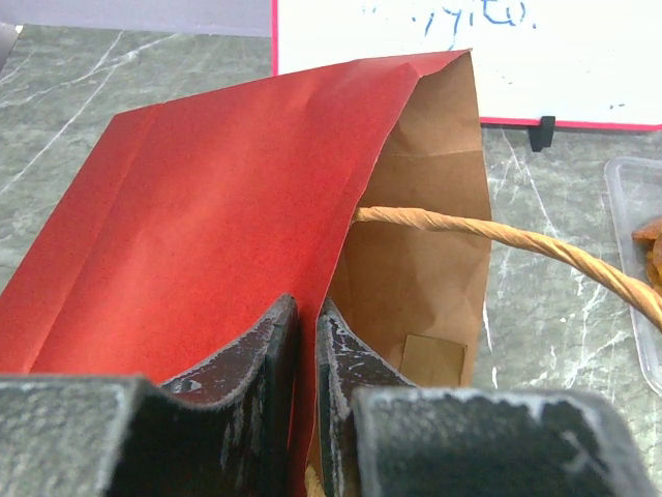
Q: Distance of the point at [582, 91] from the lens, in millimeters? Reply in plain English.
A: Along the camera's viewing axis, the point at [582, 91] is 447 mm out.
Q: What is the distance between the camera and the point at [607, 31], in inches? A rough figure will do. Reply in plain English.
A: The depth of the point at [607, 31] is 17 in.
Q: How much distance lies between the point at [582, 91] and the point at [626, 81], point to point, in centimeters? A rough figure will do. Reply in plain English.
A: A straight line from the point at [582, 91] to the point at [626, 81] would be 4 cm long.
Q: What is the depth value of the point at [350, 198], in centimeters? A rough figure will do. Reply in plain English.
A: From the lens, the point at [350, 198] is about 16 cm away.
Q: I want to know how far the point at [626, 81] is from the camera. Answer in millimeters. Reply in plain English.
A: From the viewpoint of this photo, the point at [626, 81] is 443 mm away.
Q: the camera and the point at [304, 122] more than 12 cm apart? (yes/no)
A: yes
